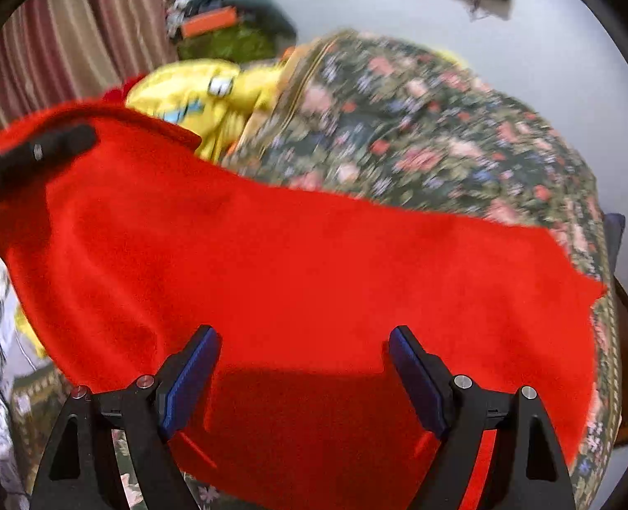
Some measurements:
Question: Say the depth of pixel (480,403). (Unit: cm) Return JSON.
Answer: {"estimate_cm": 5.8}

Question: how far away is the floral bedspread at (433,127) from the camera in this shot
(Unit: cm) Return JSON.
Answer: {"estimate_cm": 35.0}

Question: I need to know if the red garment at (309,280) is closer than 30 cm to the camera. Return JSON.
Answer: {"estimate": true}

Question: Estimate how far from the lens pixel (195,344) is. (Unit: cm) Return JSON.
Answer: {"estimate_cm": 9.1}

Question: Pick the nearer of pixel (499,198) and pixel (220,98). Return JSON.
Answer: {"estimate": "pixel (499,198)"}

